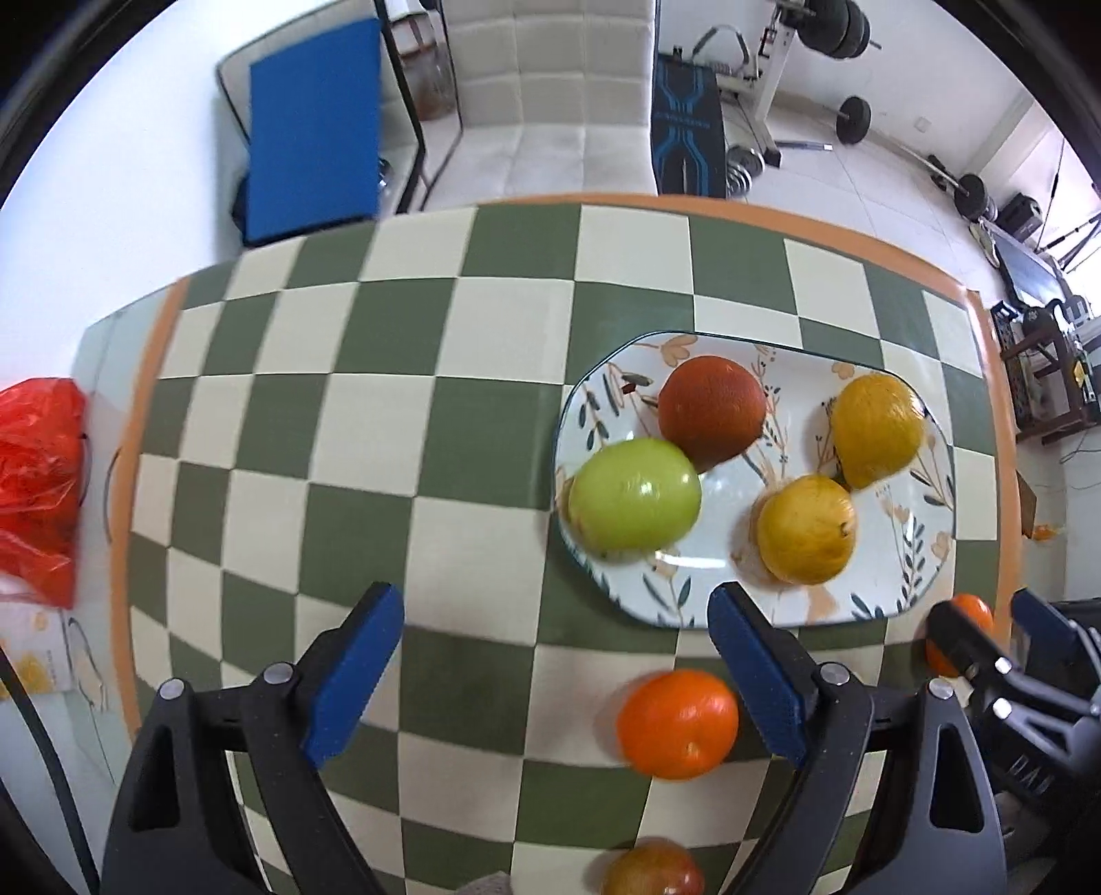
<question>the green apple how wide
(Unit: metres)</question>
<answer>~0.064 m</answer>
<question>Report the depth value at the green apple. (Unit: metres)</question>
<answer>~0.176 m</answer>
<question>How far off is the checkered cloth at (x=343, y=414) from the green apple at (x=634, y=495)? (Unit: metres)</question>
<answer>~0.195 m</answer>
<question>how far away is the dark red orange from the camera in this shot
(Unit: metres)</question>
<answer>~0.184 m</answer>
